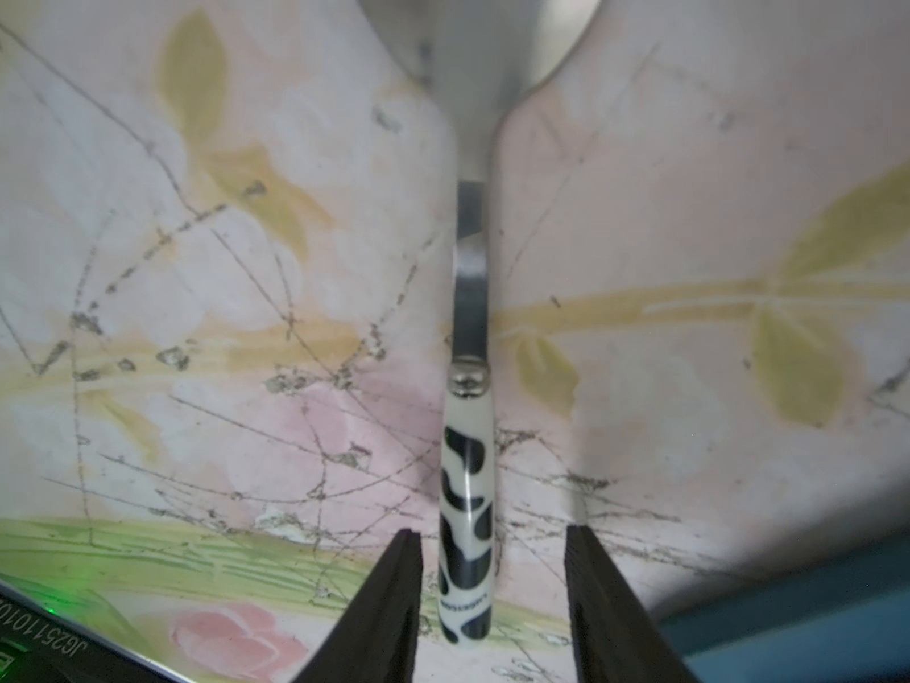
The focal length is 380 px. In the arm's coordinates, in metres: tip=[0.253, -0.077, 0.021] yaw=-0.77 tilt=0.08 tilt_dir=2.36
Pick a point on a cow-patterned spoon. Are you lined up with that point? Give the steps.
Cow-patterned spoon: at (467, 474)
Where the gripper would land: (494, 550)
Error right in the picture ≈ -0.005 m
Error up in the picture ≈ 0.027 m
Picture right, in the arm's axes = (cos(yaw), sin(yaw)) = (cos(-0.77), sin(-0.77)) = (0.718, -0.696)
Picture up, in the arm's axes = (-sin(yaw), cos(yaw)) = (0.696, 0.718)
Move = error right × picture right + error up × picture up = -0.005 × (0.718, -0.696) + 0.027 × (0.696, 0.718) = (0.015, 0.023) m
Goal = tip + move = (0.253, -0.077) + (0.015, 0.023) = (0.268, -0.054) m
Distance to move = √(0.015² + 0.023²) = 0.027 m
Lined up (within 0.02 m)? 0.027 ≥ 0.02, so no
